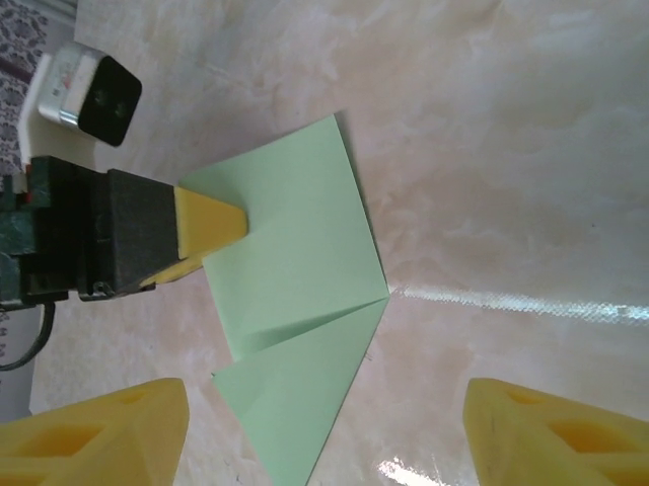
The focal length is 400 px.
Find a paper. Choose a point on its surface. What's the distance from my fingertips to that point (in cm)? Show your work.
Where the fingertips would meet: at (327, 397), depth ≈ 9.3 cm
Paper: at (298, 288), depth ≈ 22.0 cm
Ahead = object depth − fingertip depth = 22.0 − 9.3 = 12.7 cm
Right of the fingertips ≈ -1.5 cm
Down from the fingertips ≈ -1.3 cm
Total distance = √(ahead² + right² + down²) = √(12.7² + (-1.5)² + (-1.3)²) = 12.9 cm
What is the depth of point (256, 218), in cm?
25.3
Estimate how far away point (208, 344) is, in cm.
27.7
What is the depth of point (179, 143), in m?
0.34
